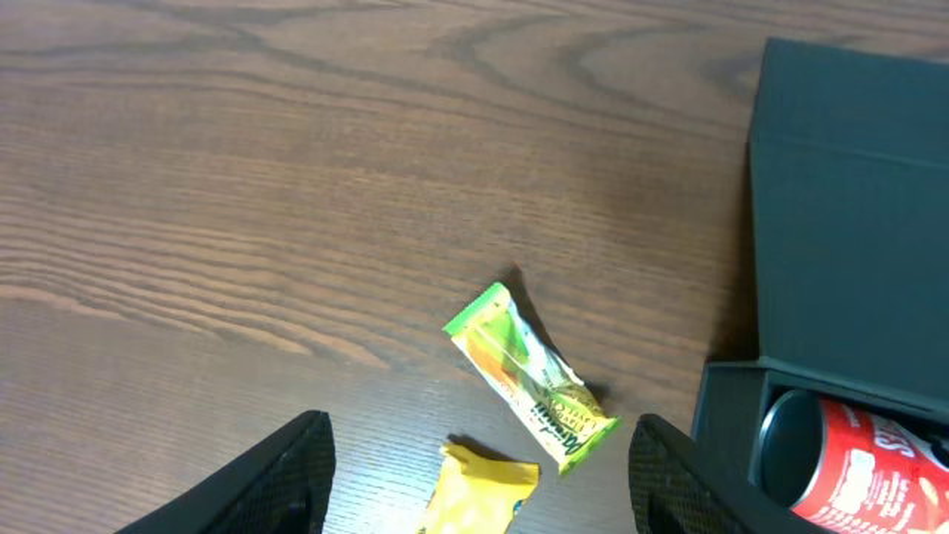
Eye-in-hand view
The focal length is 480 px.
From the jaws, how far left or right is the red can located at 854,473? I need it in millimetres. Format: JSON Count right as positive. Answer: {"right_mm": 184}
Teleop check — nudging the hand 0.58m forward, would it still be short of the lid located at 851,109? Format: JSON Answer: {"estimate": false}
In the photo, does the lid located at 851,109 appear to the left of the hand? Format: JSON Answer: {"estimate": false}
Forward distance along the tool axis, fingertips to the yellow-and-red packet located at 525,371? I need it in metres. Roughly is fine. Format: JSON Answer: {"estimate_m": 0.18}
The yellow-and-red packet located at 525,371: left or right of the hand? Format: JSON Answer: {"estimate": "right"}
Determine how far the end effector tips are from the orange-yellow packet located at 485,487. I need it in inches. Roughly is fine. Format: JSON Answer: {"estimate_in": 9}
